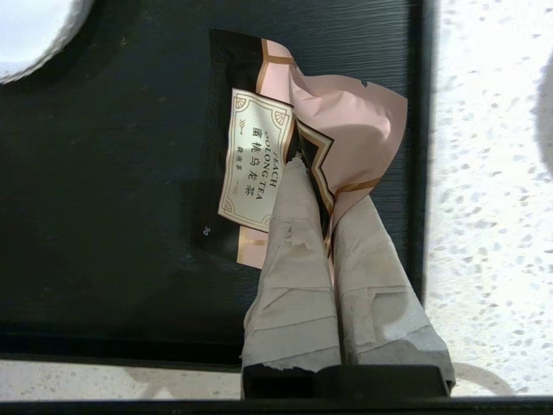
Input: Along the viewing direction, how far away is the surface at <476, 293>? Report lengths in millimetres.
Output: The depth is 156 millimetres.
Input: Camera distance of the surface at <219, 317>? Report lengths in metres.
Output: About 0.168 metres.
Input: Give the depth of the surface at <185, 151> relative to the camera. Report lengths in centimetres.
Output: Roughly 14.8 centimetres from the viewpoint.
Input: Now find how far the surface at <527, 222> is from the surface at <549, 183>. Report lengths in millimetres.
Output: About 17 millimetres, straight-line.
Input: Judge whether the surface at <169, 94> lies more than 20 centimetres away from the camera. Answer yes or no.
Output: No.
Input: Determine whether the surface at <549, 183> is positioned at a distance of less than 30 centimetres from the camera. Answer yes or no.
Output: Yes.
